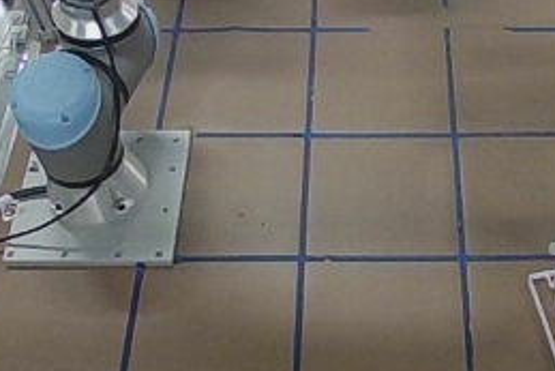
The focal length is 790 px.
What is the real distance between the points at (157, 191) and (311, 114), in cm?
28.8
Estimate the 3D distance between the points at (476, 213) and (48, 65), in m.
0.638
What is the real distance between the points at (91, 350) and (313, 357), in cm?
31.5
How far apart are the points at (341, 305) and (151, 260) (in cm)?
29.4
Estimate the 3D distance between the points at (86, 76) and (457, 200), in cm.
56.0
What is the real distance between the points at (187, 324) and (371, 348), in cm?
26.7
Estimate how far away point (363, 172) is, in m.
1.262
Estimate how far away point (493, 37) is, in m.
1.406
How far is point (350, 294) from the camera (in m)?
1.153
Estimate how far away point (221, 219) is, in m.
1.219
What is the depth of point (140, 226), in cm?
119.6
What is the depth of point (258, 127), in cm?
130.8
